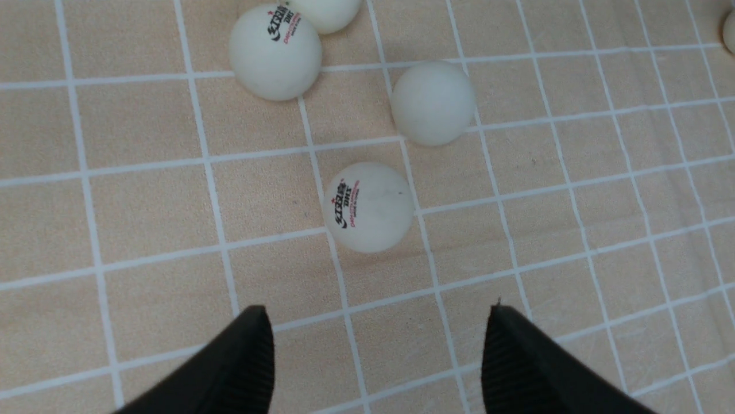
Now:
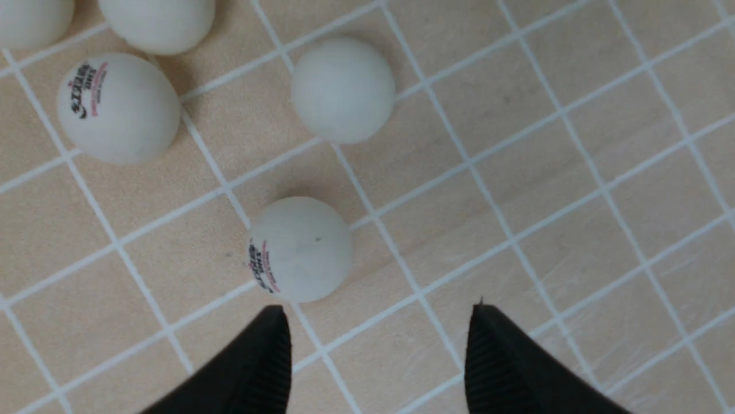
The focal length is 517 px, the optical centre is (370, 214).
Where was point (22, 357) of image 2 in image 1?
[82, 227]
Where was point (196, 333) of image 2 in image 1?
[247, 258]
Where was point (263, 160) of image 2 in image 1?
[345, 138]
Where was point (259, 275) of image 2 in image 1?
[342, 208]
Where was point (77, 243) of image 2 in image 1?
[172, 146]
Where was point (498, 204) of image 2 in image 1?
[512, 238]
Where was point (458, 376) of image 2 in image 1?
[451, 370]
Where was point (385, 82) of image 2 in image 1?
[471, 105]
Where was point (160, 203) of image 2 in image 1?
[254, 140]
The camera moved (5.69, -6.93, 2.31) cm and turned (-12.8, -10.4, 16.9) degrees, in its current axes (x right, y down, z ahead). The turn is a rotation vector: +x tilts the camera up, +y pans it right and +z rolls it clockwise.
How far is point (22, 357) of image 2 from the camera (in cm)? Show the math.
Same point in image 1: (82, 227)
Lens distortion: small
With the camera's turn undone = (82, 227) rotated by (12.8, 10.4, -16.9) degrees = (192, 180)
Shift in y = 180 - 357 = -177 px
Pixels from centre = 180 - 214 = -34 px
Depth = (focal length * move down - pixels from centre * move ahead) / shift = (517 * (-6.93) - (-34) * 2.31) / (-177) = (-3582.81 - (-78.54)) / (-177) = -3504.27 / (-177) = 19.8 cm
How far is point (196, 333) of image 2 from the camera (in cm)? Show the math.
Same point in image 1: (247, 258)
Lens distortion: small
With the camera's turn undone = (247, 258) rotated by (12.8, 10.4, -16.9) degrees = (343, 163)
Shift in y = 163 - 333 = -170 px
Pixels from centre = 163 - 214 = -51 px
Depth = (focal length * move down - pixels from centre * move ahead) / shift = (517 * (-6.93) - (-51) * 2.31) / (-170) = (-3582.81 - (-117.81)) / (-170) = -3465 / (-170) = 20.4 cm
